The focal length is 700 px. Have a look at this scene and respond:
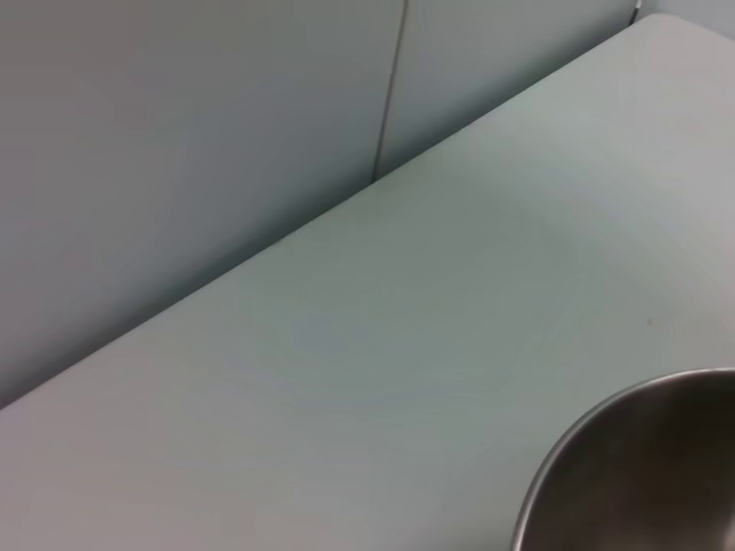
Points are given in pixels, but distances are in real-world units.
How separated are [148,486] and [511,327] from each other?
0.20 m

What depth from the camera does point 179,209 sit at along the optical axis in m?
0.34

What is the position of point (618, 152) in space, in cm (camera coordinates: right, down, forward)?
(18.2, -8.9, 49.7)

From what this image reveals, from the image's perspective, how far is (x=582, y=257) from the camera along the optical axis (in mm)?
417

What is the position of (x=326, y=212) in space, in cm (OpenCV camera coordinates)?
(-2.0, -3.9, 41.6)

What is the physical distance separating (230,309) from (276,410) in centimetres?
6.3

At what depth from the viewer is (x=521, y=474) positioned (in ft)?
1.03

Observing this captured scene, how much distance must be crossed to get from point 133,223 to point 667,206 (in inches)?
13.25

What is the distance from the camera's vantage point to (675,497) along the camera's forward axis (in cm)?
25.4

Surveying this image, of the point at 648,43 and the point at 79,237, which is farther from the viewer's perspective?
the point at 648,43

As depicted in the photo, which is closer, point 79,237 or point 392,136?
point 79,237

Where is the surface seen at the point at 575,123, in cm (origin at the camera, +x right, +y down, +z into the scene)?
(15.8, -11.4, 51.5)

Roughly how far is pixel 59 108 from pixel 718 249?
1.247 ft

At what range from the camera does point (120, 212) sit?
308 millimetres

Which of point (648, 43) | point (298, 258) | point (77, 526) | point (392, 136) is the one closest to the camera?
point (77, 526)

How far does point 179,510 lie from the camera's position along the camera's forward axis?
28.6 centimetres

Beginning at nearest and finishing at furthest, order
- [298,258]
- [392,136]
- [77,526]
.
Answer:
[77,526] < [298,258] < [392,136]

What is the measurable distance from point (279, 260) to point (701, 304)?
0.791ft

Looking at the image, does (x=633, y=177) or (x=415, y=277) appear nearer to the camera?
(x=415, y=277)

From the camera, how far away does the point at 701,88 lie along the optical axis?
0.57 meters

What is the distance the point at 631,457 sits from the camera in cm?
24.6

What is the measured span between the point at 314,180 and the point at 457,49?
137 mm

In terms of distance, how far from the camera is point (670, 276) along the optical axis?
41.6cm
